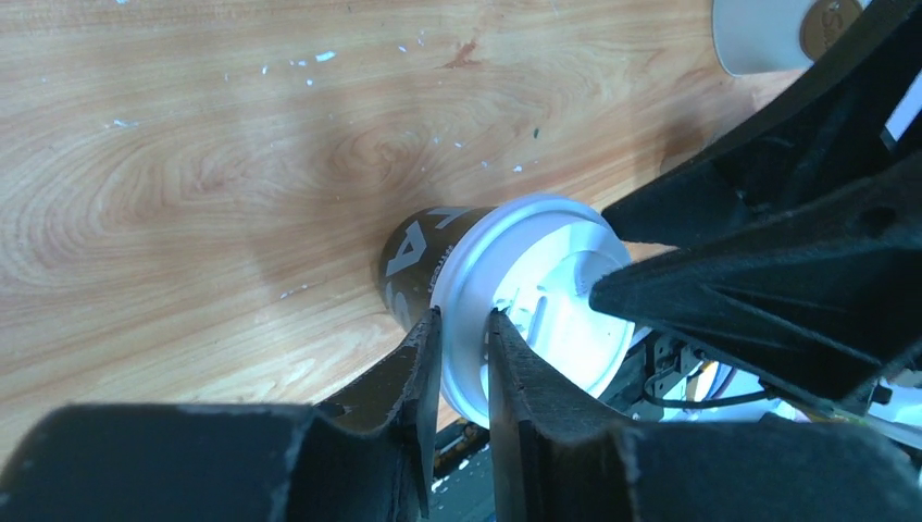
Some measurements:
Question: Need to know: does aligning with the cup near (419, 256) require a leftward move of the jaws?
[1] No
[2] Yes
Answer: [2] Yes

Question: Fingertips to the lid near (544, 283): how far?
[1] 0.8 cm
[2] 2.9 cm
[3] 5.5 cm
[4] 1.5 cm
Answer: [2] 2.9 cm

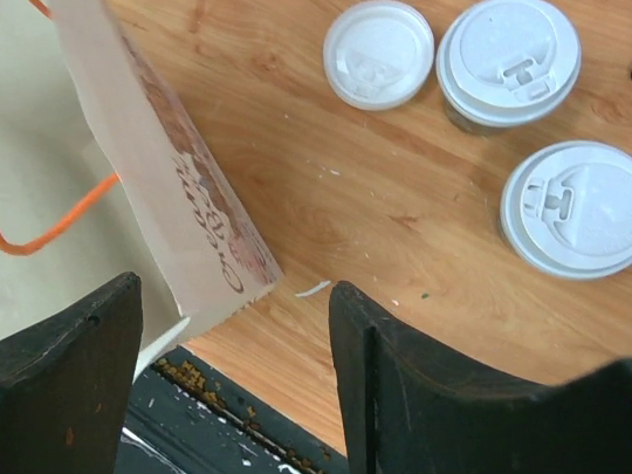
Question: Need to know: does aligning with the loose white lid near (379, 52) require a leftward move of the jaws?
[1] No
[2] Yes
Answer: [1] No

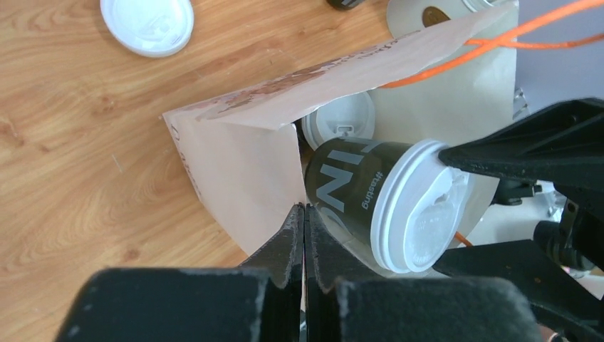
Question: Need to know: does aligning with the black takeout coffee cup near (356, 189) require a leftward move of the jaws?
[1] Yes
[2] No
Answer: [2] No

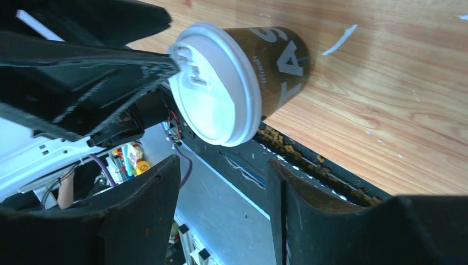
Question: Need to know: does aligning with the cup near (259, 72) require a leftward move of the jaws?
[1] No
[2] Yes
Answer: [1] No

